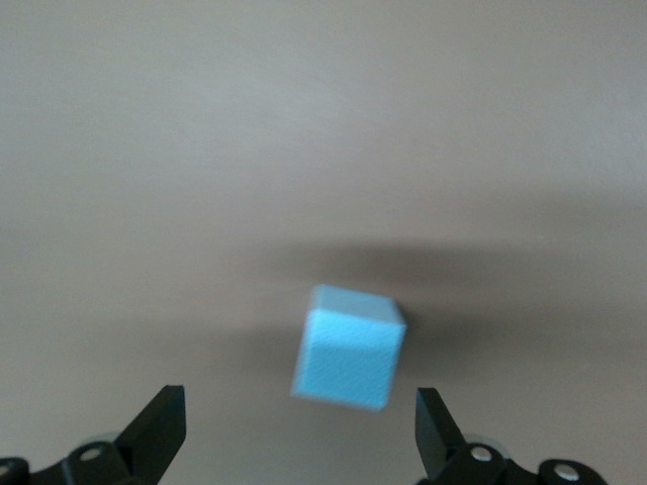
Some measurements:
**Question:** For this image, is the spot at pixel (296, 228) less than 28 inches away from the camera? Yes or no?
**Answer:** Yes.

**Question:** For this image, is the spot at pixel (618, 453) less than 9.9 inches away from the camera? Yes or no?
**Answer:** No.

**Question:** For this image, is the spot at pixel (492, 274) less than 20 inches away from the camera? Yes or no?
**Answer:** Yes.

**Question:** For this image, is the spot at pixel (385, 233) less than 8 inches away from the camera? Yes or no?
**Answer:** No.

